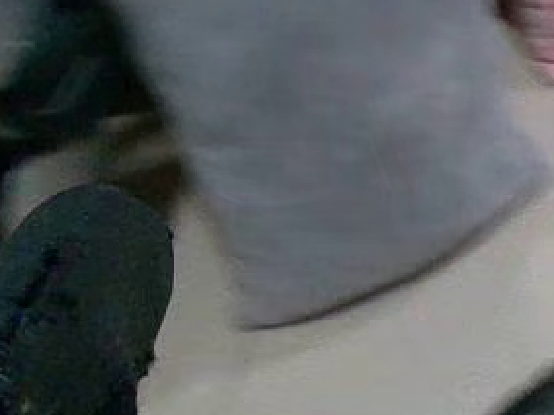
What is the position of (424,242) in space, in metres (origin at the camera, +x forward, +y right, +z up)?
(0.576, 0.106, -0.026)

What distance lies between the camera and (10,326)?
0.237 ft

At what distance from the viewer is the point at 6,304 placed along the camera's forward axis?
74 millimetres

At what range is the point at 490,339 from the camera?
0.609 m

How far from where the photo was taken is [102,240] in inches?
3.47

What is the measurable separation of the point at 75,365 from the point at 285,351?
0.571 metres

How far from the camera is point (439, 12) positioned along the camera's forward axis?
18.34 inches

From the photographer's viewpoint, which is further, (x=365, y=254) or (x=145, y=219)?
(x=365, y=254)

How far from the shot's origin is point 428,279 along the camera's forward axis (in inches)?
25.11

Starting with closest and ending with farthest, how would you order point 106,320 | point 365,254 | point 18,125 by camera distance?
point 106,320 → point 18,125 → point 365,254

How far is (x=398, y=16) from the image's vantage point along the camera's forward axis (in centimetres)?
44.7

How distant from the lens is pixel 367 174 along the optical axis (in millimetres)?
513

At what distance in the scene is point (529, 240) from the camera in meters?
0.634

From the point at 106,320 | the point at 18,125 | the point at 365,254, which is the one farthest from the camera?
the point at 365,254

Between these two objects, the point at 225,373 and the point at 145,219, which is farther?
the point at 225,373

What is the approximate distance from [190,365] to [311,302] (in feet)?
0.411

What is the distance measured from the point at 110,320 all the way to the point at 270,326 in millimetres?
569

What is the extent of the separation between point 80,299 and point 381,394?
1.827 feet

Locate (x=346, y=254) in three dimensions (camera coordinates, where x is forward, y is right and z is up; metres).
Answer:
(0.560, 0.048, -0.033)

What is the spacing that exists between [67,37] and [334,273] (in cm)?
24.6

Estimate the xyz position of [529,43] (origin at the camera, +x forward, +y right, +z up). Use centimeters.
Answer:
(67.2, 21.9, 14.2)

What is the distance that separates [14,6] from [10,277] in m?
0.356
